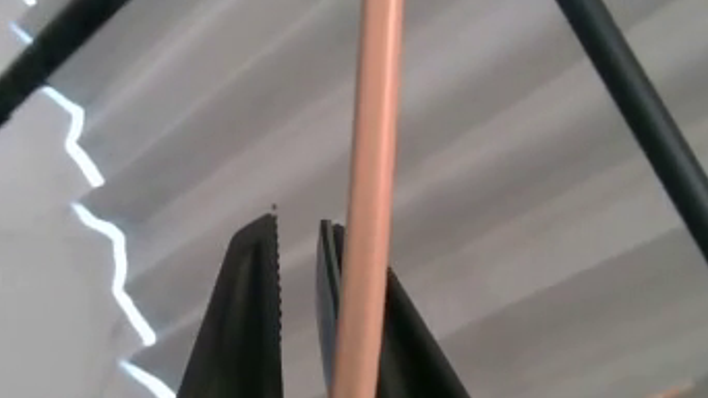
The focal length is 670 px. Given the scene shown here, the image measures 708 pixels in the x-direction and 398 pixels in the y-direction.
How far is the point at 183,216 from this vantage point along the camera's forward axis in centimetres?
138.0

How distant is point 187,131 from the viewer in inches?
54.68

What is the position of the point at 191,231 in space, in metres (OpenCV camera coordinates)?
(-0.336, 0.066, 1.358)

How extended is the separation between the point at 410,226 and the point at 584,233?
0.265m

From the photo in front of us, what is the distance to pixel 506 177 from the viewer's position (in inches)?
43.28

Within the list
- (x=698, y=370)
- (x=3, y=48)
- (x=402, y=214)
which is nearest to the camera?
(x=698, y=370)

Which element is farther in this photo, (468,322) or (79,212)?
(79,212)

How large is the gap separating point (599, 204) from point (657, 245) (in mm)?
95

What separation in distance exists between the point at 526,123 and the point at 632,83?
532 millimetres

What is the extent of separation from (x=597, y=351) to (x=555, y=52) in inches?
17.59

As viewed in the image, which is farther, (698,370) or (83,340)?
(83,340)

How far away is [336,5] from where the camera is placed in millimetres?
1254

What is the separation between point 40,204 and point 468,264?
0.949 meters

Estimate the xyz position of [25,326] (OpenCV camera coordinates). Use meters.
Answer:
(-0.651, 0.251, 1.237)

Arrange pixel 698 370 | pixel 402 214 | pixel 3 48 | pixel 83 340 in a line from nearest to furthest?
1. pixel 698 370
2. pixel 402 214
3. pixel 83 340
4. pixel 3 48

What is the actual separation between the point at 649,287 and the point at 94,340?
3.430 feet

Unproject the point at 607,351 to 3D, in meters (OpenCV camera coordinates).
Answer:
(0.361, 0.222, 1.014)

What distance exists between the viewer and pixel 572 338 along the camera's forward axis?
1.035 m

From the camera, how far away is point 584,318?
1.030m

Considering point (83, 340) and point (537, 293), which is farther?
point (83, 340)

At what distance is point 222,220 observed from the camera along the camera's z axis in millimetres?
1322

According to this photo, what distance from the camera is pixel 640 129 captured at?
55.7 cm

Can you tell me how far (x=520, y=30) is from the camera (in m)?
1.111
